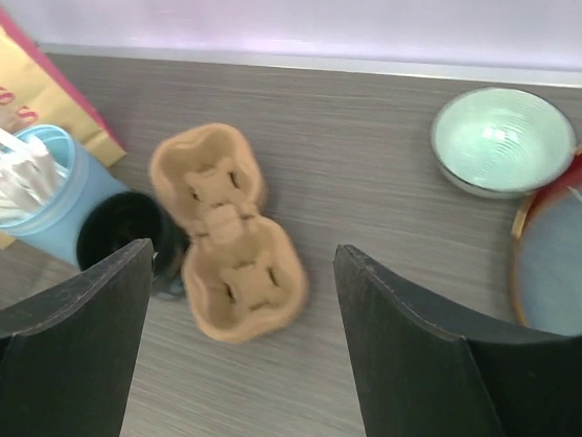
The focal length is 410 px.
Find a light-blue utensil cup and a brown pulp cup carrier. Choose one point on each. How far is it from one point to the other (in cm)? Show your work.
Light-blue utensil cup: pixel (51, 229), depth ≈ 37.4 cm
Brown pulp cup carrier: pixel (243, 276), depth ≈ 41.1 cm
Gap across the image ≈ 18.3 cm
Depth gap = 41.1 - 37.4 = 3.7 cm
Straight-line distance = sqrt(gap across the image^2 + depth gap^2) = sqrt(18.3^2 + 3.7^2) = 18.7 cm
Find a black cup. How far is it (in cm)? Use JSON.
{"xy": [130, 215], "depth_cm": 40.9}
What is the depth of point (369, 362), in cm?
11.0
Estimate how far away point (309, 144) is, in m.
0.48
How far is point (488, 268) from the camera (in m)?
0.37
